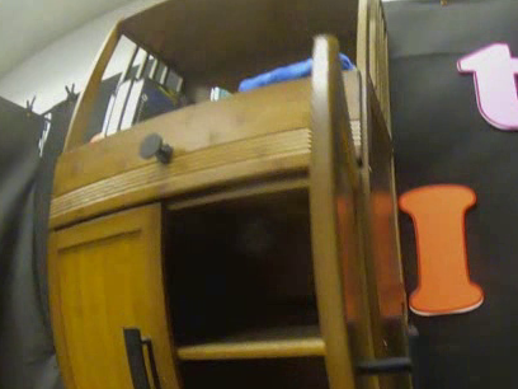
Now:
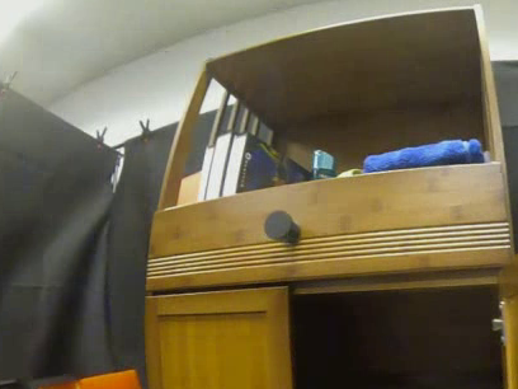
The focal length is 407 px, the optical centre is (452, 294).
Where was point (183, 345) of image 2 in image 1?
[77, 275]
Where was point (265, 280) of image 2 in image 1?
[142, 200]
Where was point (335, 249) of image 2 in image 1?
[201, 163]
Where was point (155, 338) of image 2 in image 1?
[55, 273]
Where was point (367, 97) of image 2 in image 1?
[269, 37]
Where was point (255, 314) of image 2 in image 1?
[133, 234]
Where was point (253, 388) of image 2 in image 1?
[133, 308]
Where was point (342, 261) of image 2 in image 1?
[206, 173]
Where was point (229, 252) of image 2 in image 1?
[114, 180]
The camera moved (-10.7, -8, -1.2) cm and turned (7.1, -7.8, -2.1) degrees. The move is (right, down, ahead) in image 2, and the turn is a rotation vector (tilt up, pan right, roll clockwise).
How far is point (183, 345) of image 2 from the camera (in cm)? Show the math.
Same point in image 1: (77, 275)
Lens distortion: too large to triangulate
Depth ≈ 51.7 cm
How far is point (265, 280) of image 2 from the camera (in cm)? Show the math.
Same point in image 1: (142, 200)
Lens distortion: too large to triangulate
Depth ≈ 50.6 cm
